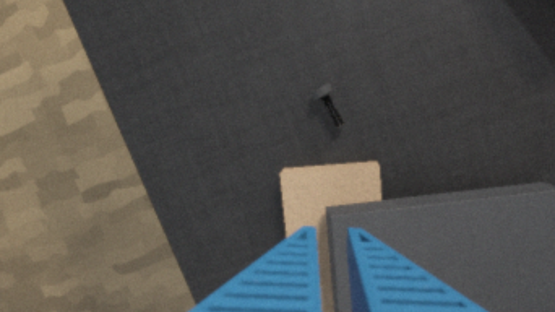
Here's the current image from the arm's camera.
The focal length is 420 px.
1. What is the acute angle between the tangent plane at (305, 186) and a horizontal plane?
0°.
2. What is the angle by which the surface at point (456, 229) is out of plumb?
80°.
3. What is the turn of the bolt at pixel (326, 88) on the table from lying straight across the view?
59°.
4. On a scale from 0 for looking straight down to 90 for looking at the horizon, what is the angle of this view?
12°.
